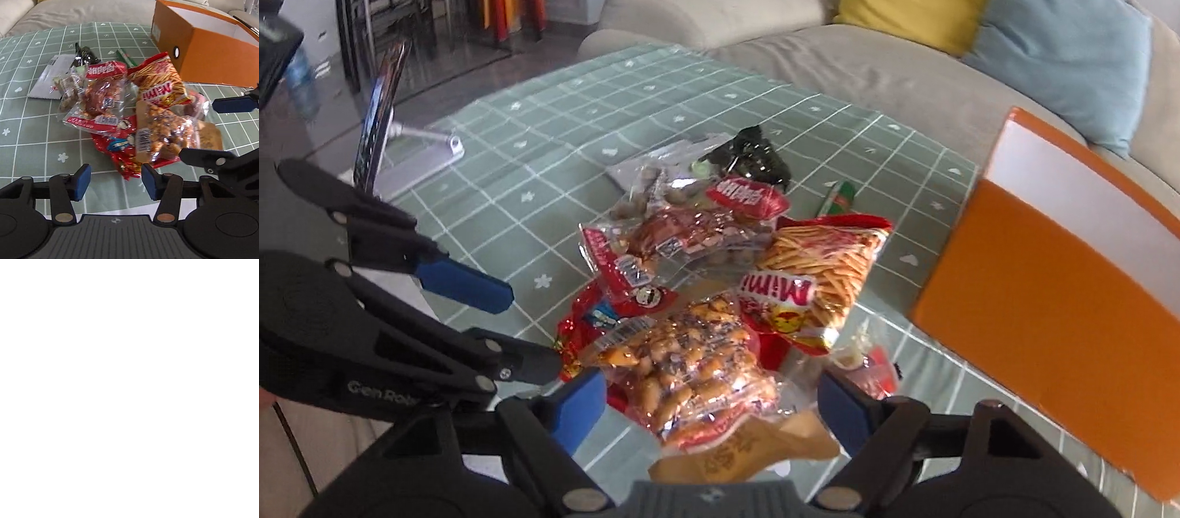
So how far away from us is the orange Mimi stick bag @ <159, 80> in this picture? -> Around 0.233 m.
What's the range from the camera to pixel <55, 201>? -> Around 0.070 m.
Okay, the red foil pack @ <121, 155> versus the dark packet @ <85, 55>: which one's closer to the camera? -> The red foil pack.
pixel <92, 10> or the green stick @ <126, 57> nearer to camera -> The green stick @ <126, 57>.
